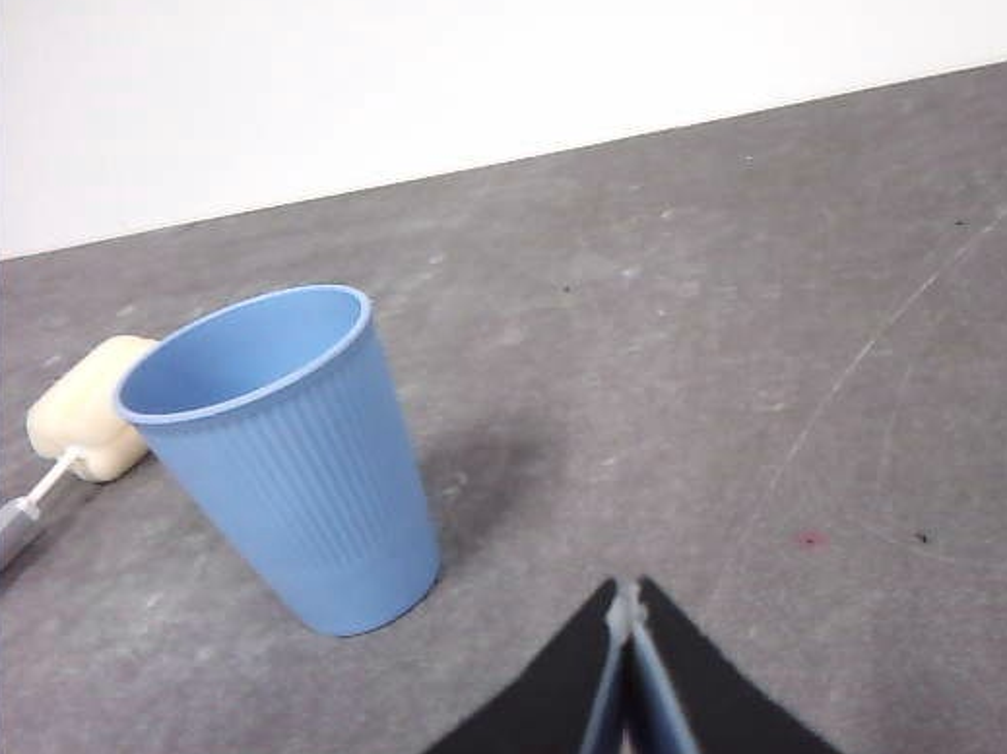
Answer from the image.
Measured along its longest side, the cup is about 12.4 cm.
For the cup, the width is 7.3 cm.
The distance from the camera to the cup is 26.7 cm.
